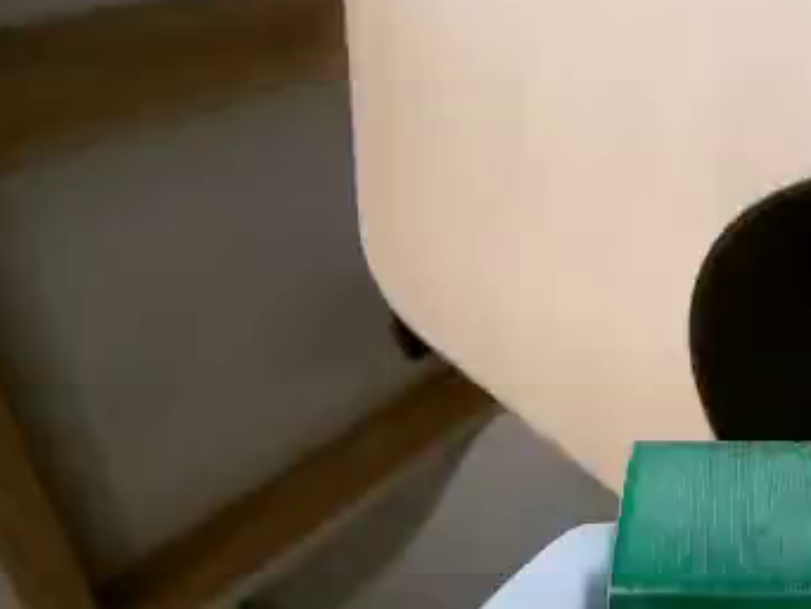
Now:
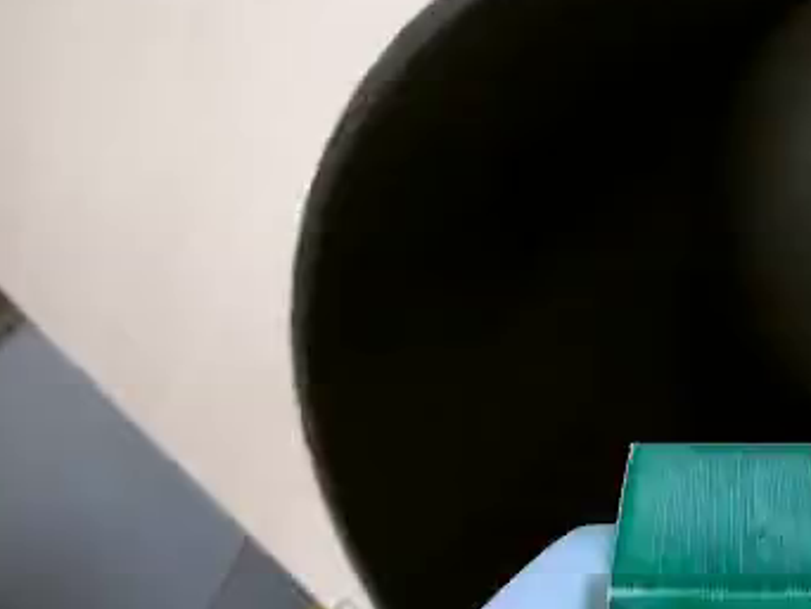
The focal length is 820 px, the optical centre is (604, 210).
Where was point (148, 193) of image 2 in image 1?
[523, 319]
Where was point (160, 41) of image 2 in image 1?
[517, 227]
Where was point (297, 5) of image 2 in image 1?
[590, 192]
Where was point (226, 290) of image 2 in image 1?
[579, 373]
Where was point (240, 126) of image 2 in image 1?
[570, 268]
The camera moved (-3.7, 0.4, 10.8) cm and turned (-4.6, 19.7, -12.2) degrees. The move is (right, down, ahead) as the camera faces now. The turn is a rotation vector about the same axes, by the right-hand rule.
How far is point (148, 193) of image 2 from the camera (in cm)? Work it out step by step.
Same point in image 1: (523, 319)
Lens distortion: small
With the camera's turn undone = (523, 319) rotated by (4.6, -19.7, 12.2) degrees = (202, 207)
Shift in x = 202 − 148 = 54 px
Pixels from centre = 202 − 604 = -402 px
Depth = (focal length × move right − pixels from centre × move ahead) ÷ shift = (820 × (-3.7) − (-402) × 10.8) ÷ 54 = (-3034 − (-4341.6)) ÷ 54 = 1307.6 ÷ 54 = 24.2 cm
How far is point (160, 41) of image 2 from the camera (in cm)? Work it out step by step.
Same point in image 1: (517, 227)
Lens distortion: small
With the camera's turn undone = (517, 227) rotated by (4.6, -19.7, 12.2) degrees = (215, 106)
Shift in y = 106 − 41 = 65 px
Pixels from centre = 106 − 210 = -104 px
Depth = (focal length × move down − pixels from centre × move ahead) ÷ shift = (820 × 0.4 − (-104) × 10.8) ÷ 65 = (328 − (-1123.2)) ÷ 65 = 1451.2 ÷ 65 = 22.3 cm
